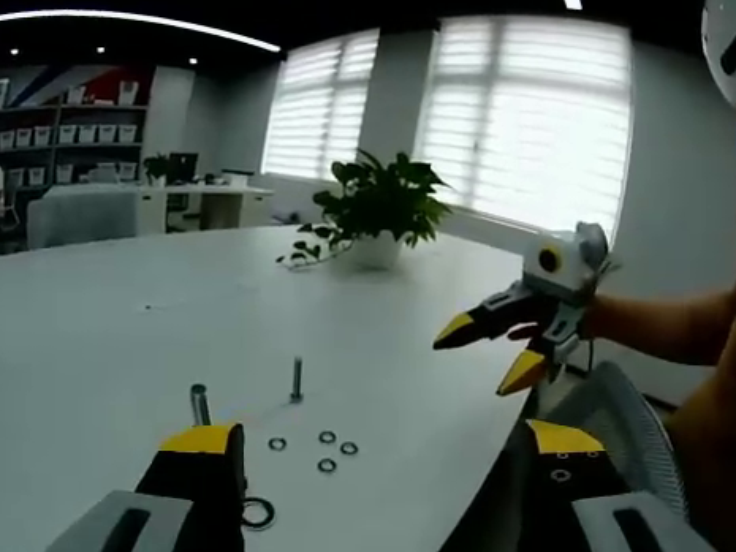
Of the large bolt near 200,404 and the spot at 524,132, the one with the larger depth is the spot at 524,132.
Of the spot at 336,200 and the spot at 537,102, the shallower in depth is the spot at 336,200.
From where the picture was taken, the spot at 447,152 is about 2.58 m away.
